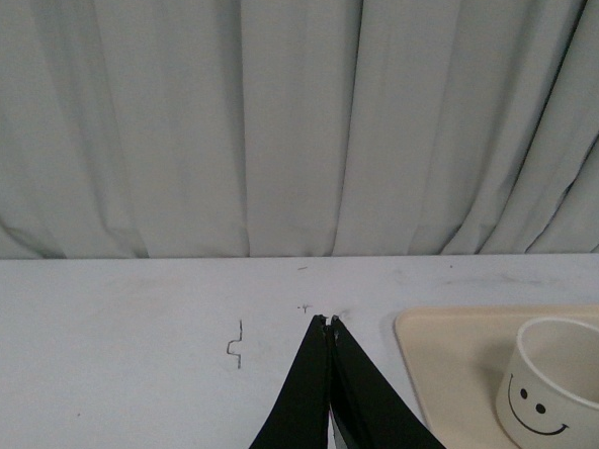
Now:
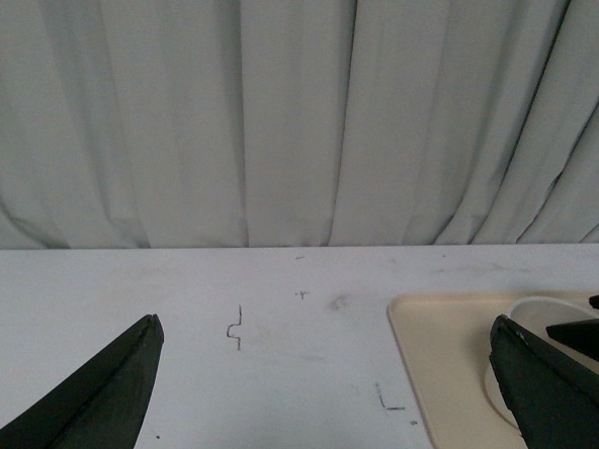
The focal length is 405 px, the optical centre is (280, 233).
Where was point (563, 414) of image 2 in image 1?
on the gripper
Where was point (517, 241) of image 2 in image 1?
[527, 251]
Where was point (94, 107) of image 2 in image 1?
[89, 115]
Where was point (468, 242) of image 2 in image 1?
[476, 252]
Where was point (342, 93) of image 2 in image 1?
[347, 100]
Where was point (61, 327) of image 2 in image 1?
[55, 342]
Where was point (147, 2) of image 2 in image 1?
[143, 6]
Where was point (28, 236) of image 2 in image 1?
[23, 245]
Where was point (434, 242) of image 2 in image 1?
[441, 252]
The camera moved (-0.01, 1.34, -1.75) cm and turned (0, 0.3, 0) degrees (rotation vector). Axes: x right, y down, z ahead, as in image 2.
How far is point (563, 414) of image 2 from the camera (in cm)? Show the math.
In image 1: it moves with the camera, so can't triangulate
Depth by eye ~ 7.7 cm
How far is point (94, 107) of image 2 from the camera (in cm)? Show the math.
In image 1: (89, 115)
Lens distortion: small
Corrected for the turn = (89, 115) rotated by (0, -0.3, 0) degrees = (86, 115)
Parallax in x = 86 - 94 = -8 px, too small to triangulate
Depth by eye ~ 46.3 cm
